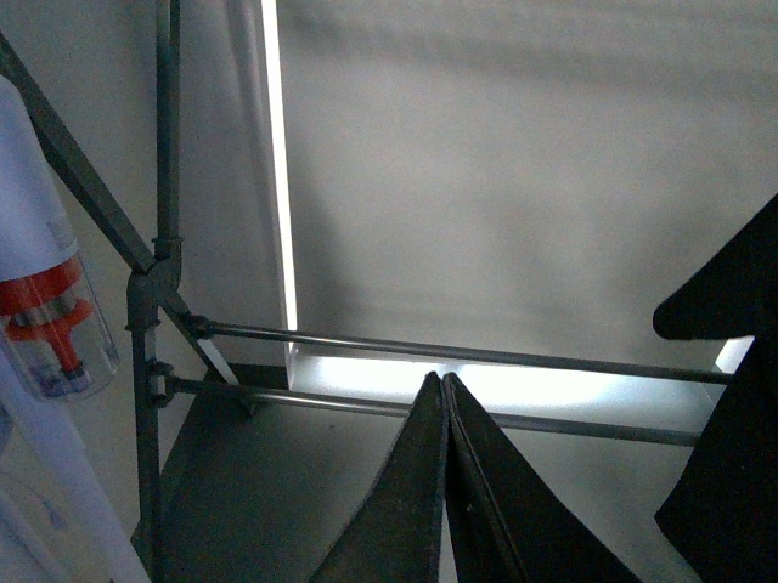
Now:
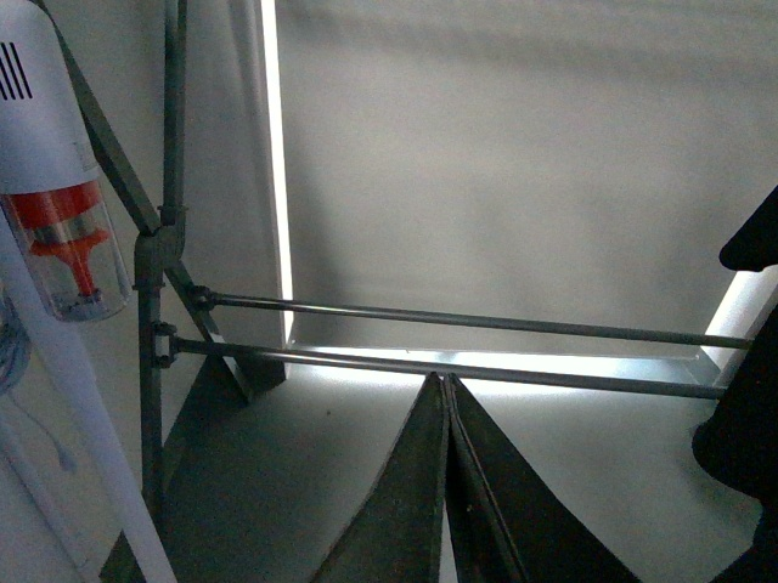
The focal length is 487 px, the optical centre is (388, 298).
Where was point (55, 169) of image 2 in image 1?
[27, 254]
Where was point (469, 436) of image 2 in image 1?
on the gripper
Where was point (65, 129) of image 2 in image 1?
[37, 209]
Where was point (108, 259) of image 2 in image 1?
[93, 333]
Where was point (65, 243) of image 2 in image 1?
[43, 325]
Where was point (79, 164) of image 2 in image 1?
[55, 244]
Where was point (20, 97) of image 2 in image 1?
out of view
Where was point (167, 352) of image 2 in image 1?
[163, 391]
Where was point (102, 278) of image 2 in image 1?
[87, 353]
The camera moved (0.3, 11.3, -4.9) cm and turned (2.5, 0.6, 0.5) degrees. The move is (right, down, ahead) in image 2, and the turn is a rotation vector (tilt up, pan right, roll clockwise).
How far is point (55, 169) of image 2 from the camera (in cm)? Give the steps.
Same point in image 1: (27, 254)
Lens distortion: small
Corrected for the turn = (27, 254) rotated by (-2.5, -0.6, -0.5) degrees = (20, 278)
Parallax in y = 278 - 169 = 109 px
Pixels from centre = 278 - 298 = -20 px
Depth = (focal length * move down - pixels from centre * move ahead) / parallax = (487 * 11.3 - (-20) * (-4.9)) / 109 = (5503.1 - 98) / 109 = 5405.1 / 109 = 49.6 cm
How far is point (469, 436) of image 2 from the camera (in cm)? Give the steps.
Same point in image 1: it moves with the camera, so can't triangulate
Depth: about 7.8 cm
